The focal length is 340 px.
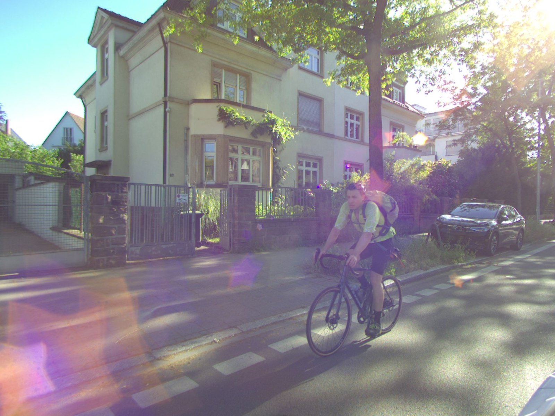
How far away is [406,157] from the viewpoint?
22.9m

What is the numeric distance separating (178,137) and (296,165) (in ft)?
21.2

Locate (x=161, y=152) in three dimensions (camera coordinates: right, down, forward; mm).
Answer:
(-4565, -2111, 13624)

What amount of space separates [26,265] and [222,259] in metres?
3.68

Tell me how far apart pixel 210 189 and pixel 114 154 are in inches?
228

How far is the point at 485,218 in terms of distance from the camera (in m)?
10.8

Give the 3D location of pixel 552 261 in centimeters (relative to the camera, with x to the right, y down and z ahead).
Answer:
(753, 142, 931)

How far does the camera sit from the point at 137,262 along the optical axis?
7.50 m

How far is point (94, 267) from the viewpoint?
22.8ft

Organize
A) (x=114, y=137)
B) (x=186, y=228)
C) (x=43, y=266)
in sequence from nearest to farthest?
(x=43, y=266), (x=186, y=228), (x=114, y=137)

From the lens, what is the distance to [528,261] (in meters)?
9.44

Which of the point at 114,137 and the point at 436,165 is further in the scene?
the point at 436,165

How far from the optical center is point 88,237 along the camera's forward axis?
7.00 metres

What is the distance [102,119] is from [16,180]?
5592mm

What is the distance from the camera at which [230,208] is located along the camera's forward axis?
939cm

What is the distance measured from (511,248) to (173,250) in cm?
1137

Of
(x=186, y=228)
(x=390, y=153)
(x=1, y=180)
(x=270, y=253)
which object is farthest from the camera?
(x=390, y=153)

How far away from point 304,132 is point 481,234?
1025 cm

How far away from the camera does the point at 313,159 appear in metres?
18.9

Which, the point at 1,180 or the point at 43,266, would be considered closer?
the point at 43,266

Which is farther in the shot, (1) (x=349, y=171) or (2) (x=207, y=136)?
(1) (x=349, y=171)

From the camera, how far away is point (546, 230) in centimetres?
1556

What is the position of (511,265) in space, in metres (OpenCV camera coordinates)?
(6.01, 1.42, 8.77)
